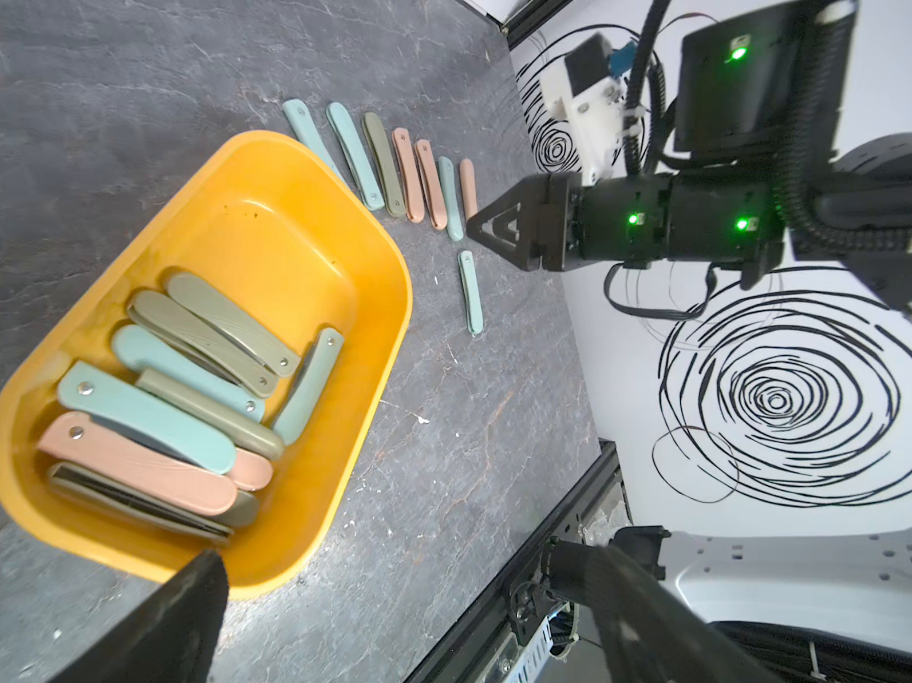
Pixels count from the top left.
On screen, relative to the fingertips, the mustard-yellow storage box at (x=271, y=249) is higher.
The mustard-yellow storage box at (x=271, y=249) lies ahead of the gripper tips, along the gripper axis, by 241 mm.
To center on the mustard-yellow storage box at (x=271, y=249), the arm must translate left.
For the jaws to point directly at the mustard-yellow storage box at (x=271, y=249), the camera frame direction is up.
